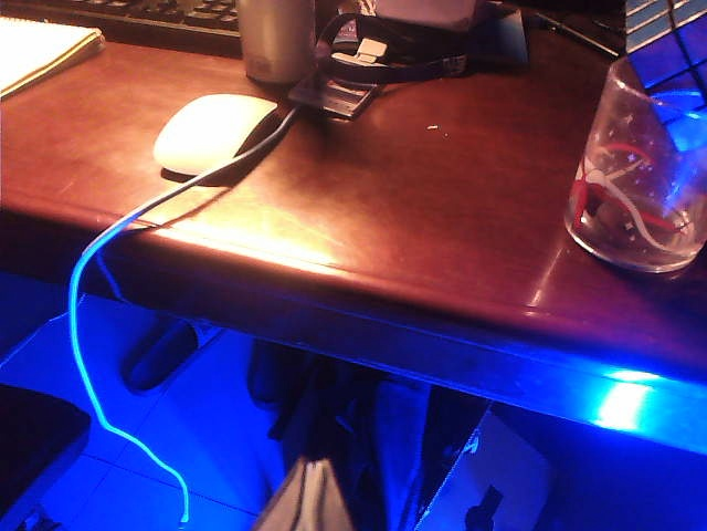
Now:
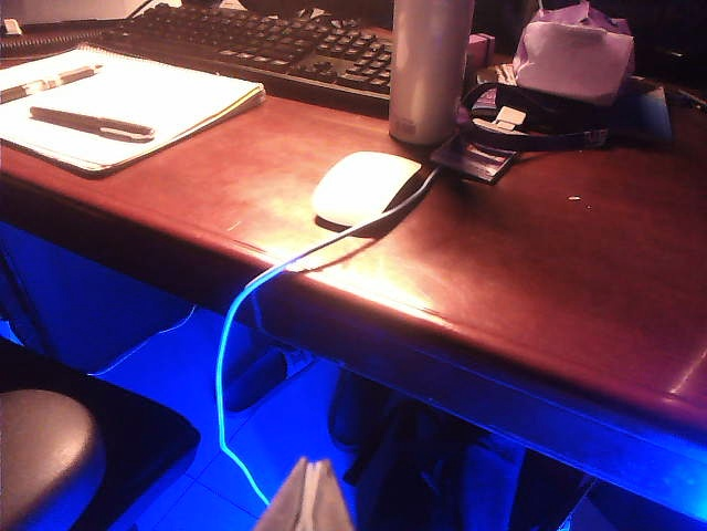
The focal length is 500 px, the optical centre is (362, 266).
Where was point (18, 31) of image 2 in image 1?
out of view
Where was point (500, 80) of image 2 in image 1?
[362, 10]
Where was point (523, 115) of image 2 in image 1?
[383, 46]
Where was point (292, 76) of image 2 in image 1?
[134, 19]
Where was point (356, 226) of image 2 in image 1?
[202, 174]
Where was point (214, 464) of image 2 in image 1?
[130, 445]
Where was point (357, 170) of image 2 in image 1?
[204, 115]
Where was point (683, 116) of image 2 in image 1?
[539, 39]
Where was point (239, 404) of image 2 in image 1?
[150, 381]
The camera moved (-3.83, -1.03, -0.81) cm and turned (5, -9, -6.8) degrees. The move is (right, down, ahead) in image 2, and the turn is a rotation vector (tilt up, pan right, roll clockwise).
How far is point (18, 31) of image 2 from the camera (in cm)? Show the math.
Match in image 1: out of view, so can't triangulate
Depth by eye ≈ 72.5 cm
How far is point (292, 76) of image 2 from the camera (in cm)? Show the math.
Match in image 1: (134, 19)
Lens distortion: small
Corrected for the turn = (134, 19) rotated by (-5, 9, 6.8) degrees = (255, 64)
Disparity in x = 255 - 292 = -37 px
Pixels from centre = 255 - 362 = -107 px
Depth = (focal length · move right - pixels from centre · move ahead) / disparity = (500 · (-3.83) - (-107) · (-0.81)) / (-37) = (-1915 - 86.67) / (-37) = -2001.67 / (-37) = 54.1 cm
